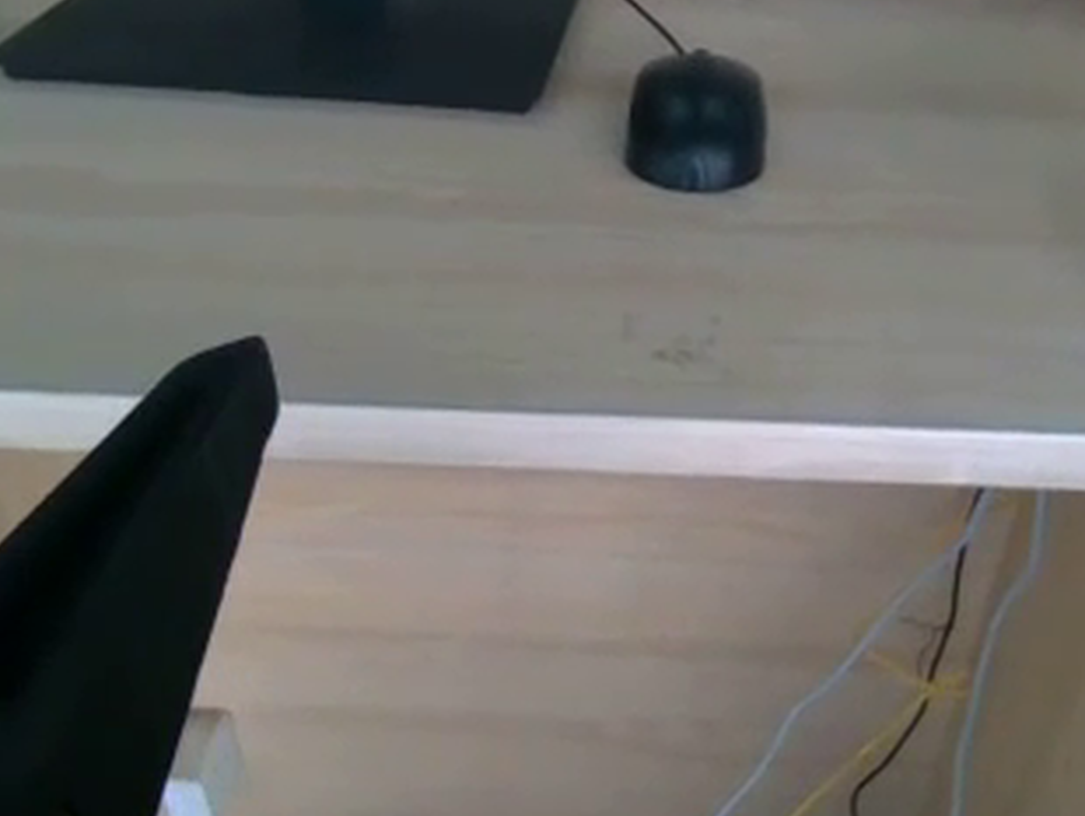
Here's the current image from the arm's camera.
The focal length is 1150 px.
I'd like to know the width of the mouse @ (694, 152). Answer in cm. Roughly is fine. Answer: 5 cm
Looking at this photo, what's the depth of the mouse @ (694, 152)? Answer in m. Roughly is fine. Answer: 0.42 m
